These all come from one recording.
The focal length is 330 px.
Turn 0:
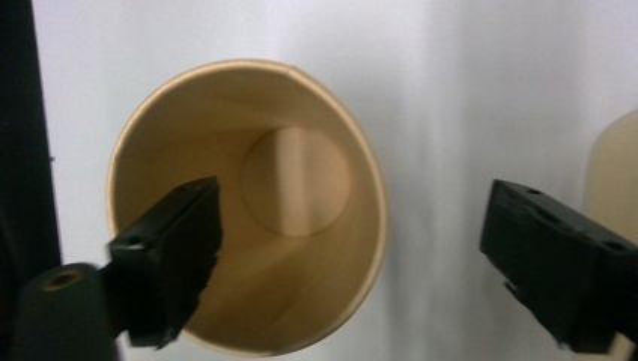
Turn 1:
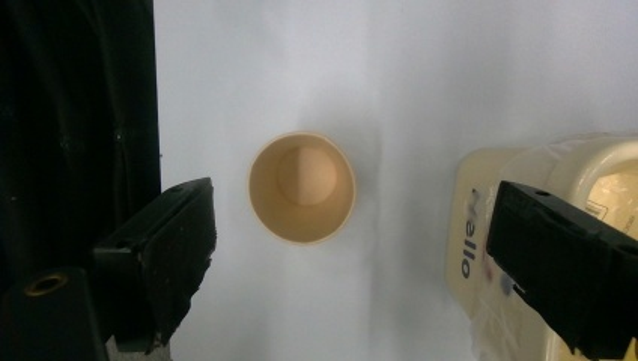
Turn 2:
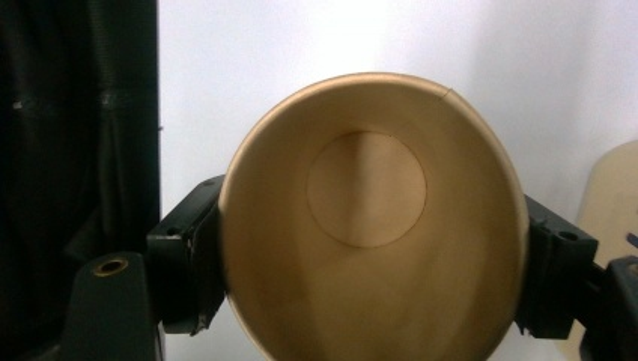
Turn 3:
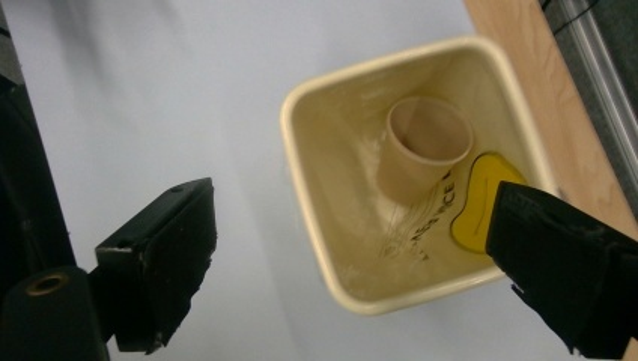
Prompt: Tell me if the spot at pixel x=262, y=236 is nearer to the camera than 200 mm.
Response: no

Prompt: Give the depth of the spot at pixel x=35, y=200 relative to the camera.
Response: about 344 mm

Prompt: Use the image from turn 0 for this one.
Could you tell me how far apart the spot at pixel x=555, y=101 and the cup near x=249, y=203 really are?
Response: about 148 mm

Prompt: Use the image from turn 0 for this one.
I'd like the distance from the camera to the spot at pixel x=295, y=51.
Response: about 155 mm

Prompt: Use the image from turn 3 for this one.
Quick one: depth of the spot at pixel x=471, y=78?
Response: about 246 mm

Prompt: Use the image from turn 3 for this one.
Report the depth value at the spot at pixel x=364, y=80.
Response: about 223 mm

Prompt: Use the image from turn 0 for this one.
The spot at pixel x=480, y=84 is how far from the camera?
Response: about 147 mm

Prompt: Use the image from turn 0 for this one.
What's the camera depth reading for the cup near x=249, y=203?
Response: about 161 mm

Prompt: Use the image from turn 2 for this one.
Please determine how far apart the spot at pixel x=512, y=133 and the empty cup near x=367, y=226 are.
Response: about 112 mm

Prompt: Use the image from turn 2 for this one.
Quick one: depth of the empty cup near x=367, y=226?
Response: about 143 mm

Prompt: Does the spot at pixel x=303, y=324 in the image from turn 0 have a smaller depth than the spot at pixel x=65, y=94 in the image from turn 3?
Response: yes

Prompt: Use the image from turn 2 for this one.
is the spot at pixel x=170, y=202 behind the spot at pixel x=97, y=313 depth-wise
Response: yes

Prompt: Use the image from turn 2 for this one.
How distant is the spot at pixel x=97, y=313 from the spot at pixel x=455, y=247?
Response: about 80 mm

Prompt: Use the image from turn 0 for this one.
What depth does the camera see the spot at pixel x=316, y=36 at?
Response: about 153 mm

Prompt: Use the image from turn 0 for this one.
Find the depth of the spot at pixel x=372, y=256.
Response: about 79 mm

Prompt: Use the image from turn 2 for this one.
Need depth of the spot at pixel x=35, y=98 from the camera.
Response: about 182 mm

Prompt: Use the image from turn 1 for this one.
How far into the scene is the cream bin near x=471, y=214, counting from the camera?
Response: about 248 mm

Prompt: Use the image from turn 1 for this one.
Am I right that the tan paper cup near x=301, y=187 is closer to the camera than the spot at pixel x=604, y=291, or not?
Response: no

